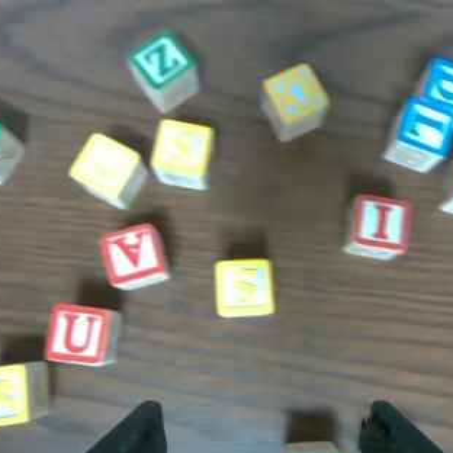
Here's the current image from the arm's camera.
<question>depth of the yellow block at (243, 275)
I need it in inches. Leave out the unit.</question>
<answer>10.3</answer>
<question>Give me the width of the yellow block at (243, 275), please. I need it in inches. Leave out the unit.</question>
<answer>1.2</answer>
